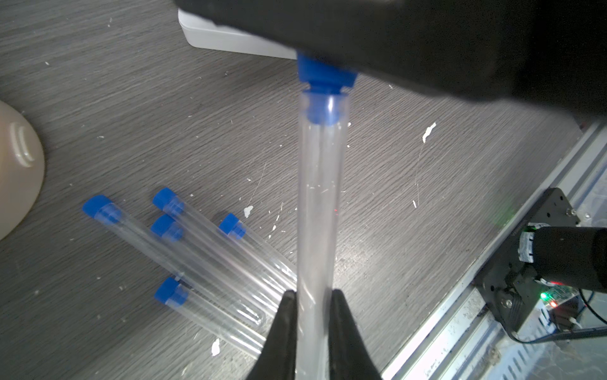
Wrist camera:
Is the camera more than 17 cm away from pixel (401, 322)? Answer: Yes
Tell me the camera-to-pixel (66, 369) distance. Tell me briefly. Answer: From the viewpoint of this photo, pixel (66, 369) is 14.7 cm away.
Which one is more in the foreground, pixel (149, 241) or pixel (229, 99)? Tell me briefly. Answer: The nearer to the camera, of pixel (149, 241) and pixel (229, 99), is pixel (149, 241).
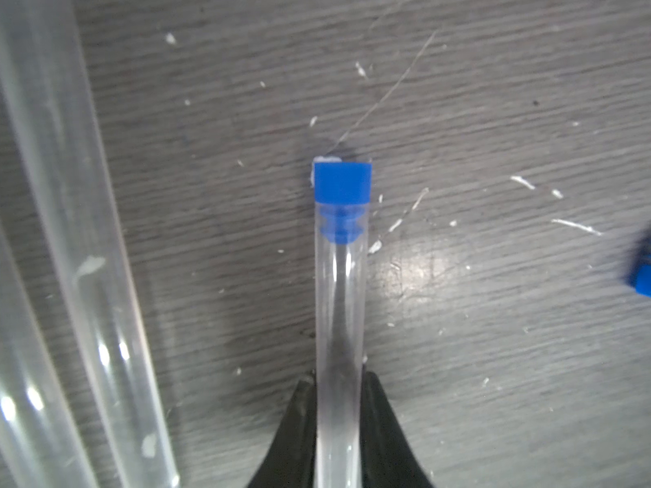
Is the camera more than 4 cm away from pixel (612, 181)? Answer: Yes
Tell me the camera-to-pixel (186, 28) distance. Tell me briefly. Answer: From the viewpoint of this photo, pixel (186, 28) is 6.9 cm away.
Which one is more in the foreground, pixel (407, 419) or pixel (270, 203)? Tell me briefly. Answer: The nearer to the camera, of pixel (407, 419) and pixel (270, 203), is pixel (270, 203).
